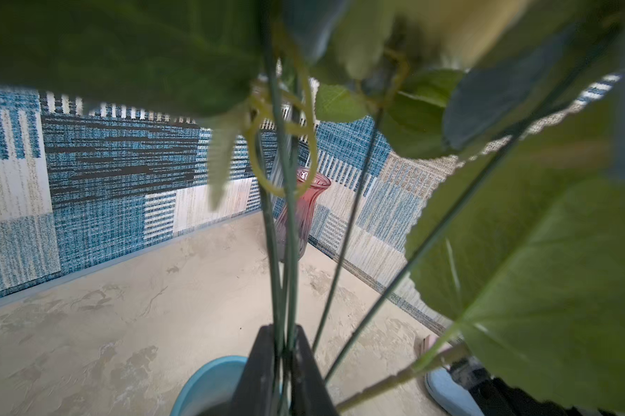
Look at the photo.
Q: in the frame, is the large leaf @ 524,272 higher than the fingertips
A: yes
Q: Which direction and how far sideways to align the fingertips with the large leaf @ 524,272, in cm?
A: right: 8.4
